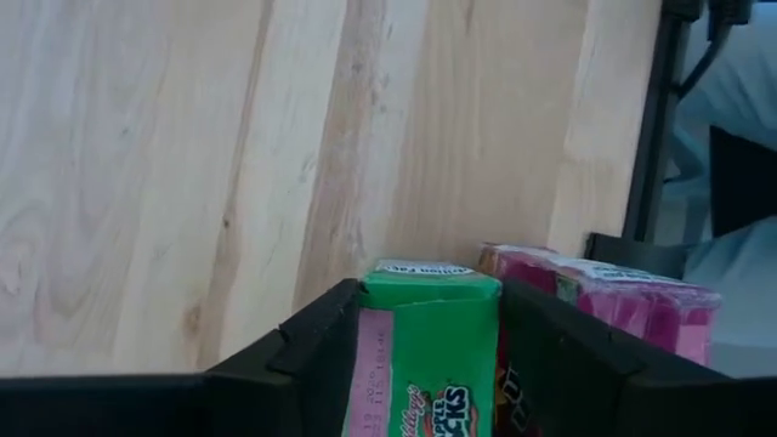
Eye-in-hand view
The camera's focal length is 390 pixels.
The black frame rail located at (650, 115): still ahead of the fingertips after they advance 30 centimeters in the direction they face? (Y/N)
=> N
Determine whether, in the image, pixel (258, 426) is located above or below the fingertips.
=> Pixel (258, 426) appears below the fingertips in the image.
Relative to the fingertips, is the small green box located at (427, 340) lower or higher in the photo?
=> The small green box located at (427, 340) is lower in the photo.
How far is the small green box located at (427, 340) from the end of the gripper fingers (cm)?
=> The fingertips are 1.3 centimeters from the small green box located at (427, 340).
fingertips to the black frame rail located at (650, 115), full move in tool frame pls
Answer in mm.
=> The hand-frame displacement from the fingertips to the black frame rail located at (650, 115) is 146 millimeters to the right, 36 millimeters up and 148 millimeters forward.
